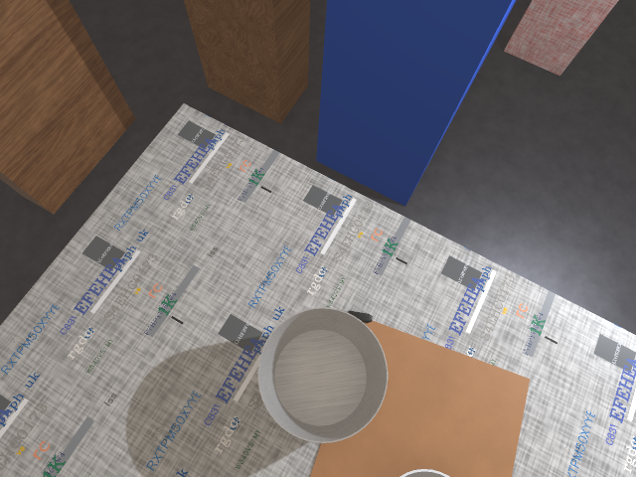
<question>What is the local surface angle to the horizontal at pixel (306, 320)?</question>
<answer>~78 degrees.</answer>
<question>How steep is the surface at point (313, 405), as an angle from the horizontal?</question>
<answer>~0 degrees.</answer>
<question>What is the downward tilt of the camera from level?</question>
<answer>~69 degrees.</answer>
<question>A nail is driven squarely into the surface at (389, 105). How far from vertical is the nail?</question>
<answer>~90 degrees.</answer>
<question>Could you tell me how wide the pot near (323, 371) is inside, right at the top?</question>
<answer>~6.9 in.</answer>
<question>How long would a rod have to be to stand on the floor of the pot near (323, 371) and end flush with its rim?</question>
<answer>~3.1 in.</answer>
